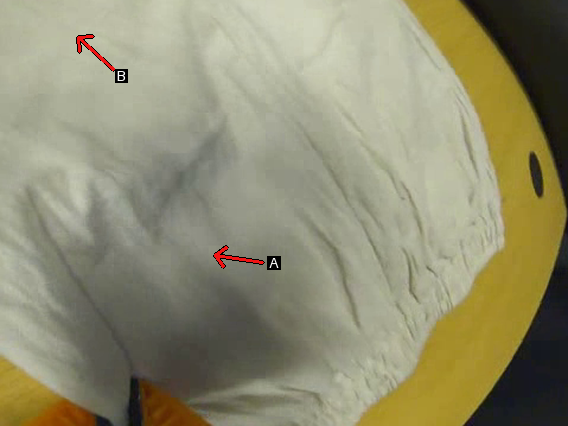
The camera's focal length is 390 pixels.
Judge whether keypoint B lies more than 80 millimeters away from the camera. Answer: Yes.
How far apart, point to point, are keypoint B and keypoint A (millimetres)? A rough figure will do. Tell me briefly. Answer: ~120 millimeters
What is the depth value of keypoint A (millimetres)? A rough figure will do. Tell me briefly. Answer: Maybe 153 millimeters.
